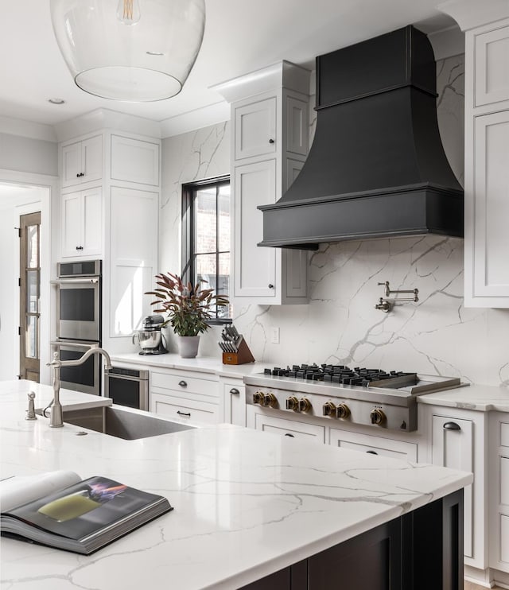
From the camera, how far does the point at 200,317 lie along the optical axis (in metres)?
4.69

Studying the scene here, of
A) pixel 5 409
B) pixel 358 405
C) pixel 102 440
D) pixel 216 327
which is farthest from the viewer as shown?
pixel 216 327

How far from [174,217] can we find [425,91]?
2.56m

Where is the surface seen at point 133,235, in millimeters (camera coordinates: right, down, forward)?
(-1033, -505, 5199)

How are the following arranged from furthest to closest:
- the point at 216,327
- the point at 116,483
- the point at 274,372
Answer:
the point at 216,327 → the point at 274,372 → the point at 116,483

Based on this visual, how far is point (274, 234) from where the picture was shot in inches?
144

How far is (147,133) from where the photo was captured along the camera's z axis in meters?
5.27

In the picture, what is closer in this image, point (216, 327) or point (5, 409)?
point (5, 409)

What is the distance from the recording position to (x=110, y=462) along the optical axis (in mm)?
1747

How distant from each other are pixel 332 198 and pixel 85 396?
1.65 meters

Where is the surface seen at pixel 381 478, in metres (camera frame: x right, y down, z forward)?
(0.33, 0.48, 1.60)

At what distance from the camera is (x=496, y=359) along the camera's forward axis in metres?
3.23

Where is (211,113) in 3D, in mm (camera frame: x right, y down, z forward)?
(-343, -1438, 4832)

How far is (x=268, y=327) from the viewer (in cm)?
445

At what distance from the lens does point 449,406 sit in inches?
112

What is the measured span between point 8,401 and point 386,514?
6.40ft

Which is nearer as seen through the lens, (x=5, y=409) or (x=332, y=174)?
(x=5, y=409)

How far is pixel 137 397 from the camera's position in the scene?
453 cm

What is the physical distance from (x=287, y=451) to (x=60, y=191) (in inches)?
168

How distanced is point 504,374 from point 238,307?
2052 mm

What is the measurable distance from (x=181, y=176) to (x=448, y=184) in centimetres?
268

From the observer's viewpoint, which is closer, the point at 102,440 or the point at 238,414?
the point at 102,440

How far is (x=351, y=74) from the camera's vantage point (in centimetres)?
355
